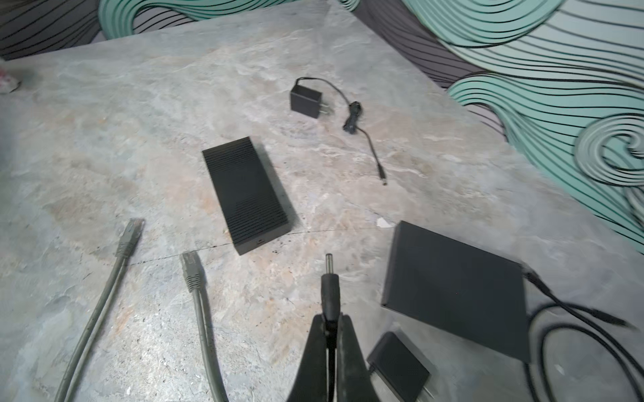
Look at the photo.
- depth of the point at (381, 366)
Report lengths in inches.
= 9
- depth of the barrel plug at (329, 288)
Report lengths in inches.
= 4
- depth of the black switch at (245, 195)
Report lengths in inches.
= 11
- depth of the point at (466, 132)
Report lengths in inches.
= 17
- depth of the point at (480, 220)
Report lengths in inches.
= 13
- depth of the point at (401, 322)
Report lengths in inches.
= 10
